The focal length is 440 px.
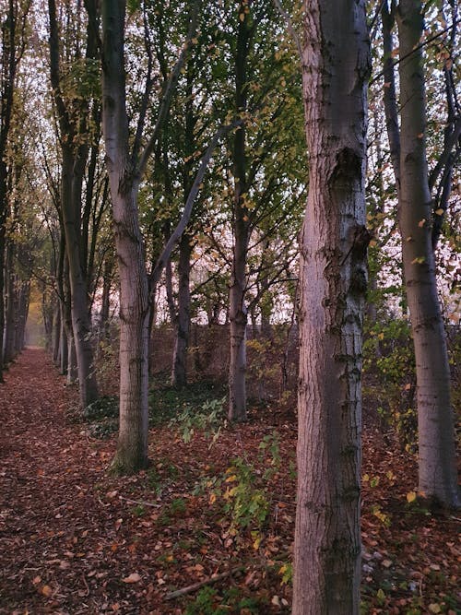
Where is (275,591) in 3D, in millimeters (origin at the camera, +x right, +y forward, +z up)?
(324, 3184, -2059)

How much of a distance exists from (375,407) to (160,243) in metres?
7.60

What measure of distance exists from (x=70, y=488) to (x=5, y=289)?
1857 cm

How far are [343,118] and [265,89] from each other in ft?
24.3

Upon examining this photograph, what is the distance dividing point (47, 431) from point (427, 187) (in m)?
7.90

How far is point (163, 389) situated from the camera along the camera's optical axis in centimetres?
1231

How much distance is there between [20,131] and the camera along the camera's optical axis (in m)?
13.9

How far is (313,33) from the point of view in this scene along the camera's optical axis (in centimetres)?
219

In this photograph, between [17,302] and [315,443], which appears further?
[17,302]

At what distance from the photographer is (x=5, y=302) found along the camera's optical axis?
23328mm

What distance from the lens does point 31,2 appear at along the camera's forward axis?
1183cm

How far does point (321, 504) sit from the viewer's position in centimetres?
207

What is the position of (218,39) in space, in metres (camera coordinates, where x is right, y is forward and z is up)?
(-0.25, 9.57, 5.85)

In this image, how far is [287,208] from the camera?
9.63m

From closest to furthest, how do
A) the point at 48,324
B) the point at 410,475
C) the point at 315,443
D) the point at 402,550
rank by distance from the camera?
1. the point at 315,443
2. the point at 402,550
3. the point at 410,475
4. the point at 48,324

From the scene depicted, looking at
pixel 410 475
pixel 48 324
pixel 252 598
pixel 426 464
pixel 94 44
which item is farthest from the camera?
pixel 48 324

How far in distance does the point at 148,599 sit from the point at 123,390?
2782 millimetres

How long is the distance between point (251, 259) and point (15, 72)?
8647 mm

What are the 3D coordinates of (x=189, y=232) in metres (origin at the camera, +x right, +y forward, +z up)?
(-1.03, 11.00, 1.87)

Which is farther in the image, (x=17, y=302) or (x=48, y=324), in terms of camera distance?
(x=48, y=324)

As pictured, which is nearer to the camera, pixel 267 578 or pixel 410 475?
pixel 267 578

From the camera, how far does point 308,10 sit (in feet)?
7.29

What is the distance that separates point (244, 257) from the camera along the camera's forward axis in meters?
9.02
